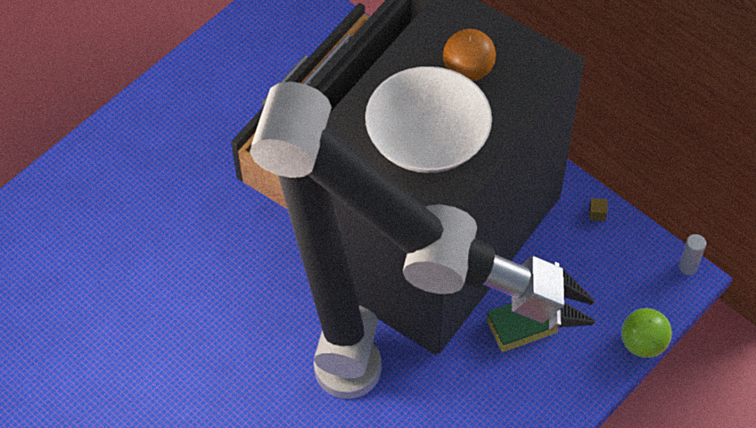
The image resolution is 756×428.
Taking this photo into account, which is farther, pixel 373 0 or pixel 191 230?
pixel 373 0

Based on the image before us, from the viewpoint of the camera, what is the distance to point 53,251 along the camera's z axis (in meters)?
2.730

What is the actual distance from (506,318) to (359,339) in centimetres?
29.1

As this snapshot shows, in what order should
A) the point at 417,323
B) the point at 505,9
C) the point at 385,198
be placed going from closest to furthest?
the point at 385,198 < the point at 417,323 < the point at 505,9

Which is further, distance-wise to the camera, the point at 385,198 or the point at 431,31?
the point at 431,31

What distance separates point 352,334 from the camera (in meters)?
2.441

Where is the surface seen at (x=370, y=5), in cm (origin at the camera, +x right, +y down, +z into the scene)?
(-1.9, -53.5, 394.0)

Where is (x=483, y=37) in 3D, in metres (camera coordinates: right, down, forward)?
(0.164, -0.273, 2.375)

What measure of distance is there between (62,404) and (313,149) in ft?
2.762

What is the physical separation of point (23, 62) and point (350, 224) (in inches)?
66.67

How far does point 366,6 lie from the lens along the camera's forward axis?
12.921 ft

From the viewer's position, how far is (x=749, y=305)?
11.195 feet

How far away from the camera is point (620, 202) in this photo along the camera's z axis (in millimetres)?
2774

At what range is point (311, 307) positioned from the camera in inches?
105.02

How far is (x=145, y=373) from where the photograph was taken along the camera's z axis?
2.604 m

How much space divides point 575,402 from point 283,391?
49.1cm

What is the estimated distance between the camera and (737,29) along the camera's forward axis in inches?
110.76
